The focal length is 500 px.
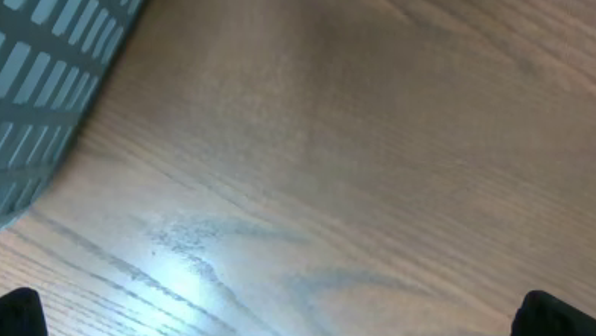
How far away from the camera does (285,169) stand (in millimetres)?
374

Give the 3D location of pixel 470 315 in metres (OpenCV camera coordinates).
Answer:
(0.129, 0.111, 0.383)

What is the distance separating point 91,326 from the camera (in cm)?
36.8

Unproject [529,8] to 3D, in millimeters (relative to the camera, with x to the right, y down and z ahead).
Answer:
(179, -123, 382)

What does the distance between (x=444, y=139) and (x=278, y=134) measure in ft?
0.413

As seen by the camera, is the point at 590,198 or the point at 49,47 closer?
the point at 49,47

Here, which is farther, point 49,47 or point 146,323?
point 146,323

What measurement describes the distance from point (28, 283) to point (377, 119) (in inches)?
11.47

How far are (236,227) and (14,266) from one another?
0.557 ft

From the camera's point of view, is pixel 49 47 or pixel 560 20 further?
pixel 560 20

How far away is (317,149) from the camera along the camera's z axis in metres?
0.375

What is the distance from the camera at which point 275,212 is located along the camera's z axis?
37.4cm

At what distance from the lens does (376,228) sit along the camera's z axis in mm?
378

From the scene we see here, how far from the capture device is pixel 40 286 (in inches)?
14.39

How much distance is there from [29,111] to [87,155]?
123 mm

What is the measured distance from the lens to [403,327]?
38.0 cm

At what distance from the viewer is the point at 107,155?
36.7cm

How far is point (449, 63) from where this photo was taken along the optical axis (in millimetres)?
379

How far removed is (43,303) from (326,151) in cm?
24.1

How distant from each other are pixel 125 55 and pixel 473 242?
0.300 metres

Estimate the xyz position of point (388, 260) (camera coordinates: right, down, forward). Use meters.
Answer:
(0.068, 0.069, 0.379)
